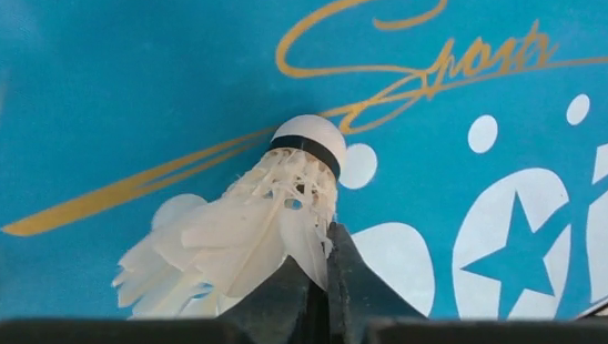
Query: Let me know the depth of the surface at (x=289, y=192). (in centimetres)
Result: Somewhere near 13.7 cm.
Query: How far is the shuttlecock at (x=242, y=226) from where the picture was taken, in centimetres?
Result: 12.8 cm or so.
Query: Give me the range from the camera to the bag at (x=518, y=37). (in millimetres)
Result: About 200 mm from the camera.
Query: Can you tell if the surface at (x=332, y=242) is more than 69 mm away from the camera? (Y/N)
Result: Y.
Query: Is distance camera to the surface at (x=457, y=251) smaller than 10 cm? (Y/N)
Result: N.
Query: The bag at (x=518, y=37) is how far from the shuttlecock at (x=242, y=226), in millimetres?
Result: ~148 mm
